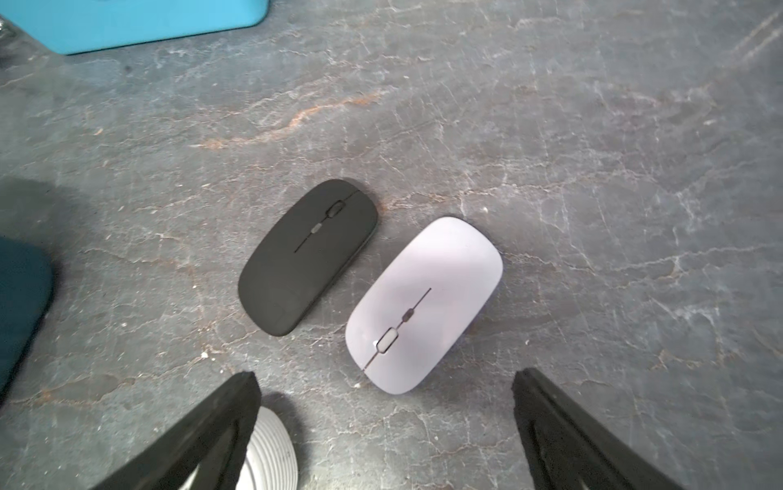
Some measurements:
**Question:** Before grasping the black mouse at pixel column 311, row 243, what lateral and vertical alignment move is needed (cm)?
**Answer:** 5.1 to the left; 0.4 up

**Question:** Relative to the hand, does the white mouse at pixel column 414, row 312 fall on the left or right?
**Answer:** right

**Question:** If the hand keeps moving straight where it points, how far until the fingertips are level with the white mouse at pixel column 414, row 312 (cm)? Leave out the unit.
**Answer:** 6.4

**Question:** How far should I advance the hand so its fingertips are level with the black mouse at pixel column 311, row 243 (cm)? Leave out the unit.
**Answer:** 9.8

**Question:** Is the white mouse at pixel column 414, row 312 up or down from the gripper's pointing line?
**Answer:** down

